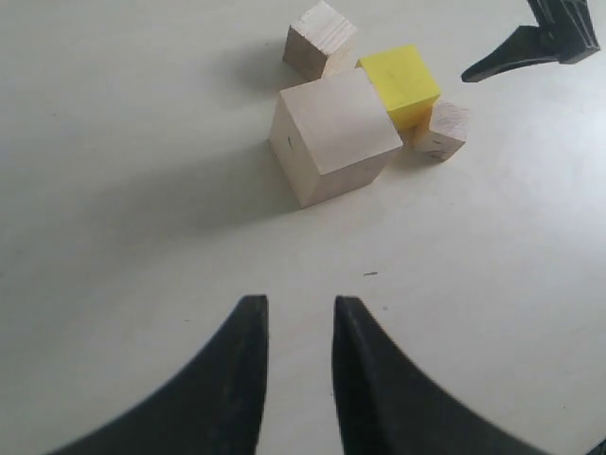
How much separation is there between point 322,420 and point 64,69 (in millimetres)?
387

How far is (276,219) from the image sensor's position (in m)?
0.424

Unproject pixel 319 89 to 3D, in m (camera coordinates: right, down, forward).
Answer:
(0.015, -0.097, 0.387)

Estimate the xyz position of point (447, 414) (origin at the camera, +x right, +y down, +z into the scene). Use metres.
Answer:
(0.021, 0.030, 0.069)

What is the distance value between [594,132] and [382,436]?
0.563m

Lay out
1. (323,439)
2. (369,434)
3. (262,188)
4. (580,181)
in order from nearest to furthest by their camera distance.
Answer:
1. (369,434)
2. (323,439)
3. (262,188)
4. (580,181)

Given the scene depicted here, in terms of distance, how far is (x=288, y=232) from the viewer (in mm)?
422

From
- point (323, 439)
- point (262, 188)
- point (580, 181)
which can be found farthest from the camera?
point (580, 181)

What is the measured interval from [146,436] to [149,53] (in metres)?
0.461

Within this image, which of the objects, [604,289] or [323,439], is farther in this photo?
[604,289]

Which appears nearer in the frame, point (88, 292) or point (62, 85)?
point (88, 292)

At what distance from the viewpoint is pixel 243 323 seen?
0.324ft

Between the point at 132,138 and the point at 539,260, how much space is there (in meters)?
0.403

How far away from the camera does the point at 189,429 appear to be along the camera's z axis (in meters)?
0.063

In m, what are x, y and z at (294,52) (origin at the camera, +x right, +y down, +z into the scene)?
(-0.006, -0.153, 0.466)

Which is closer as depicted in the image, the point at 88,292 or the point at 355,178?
the point at 88,292

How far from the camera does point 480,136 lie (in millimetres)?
498

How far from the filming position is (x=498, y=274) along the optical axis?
0.444m

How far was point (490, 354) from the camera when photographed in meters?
0.414

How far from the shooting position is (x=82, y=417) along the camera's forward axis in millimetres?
343

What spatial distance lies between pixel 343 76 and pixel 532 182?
0.241 m

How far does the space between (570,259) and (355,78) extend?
0.279 meters

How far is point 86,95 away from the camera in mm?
436
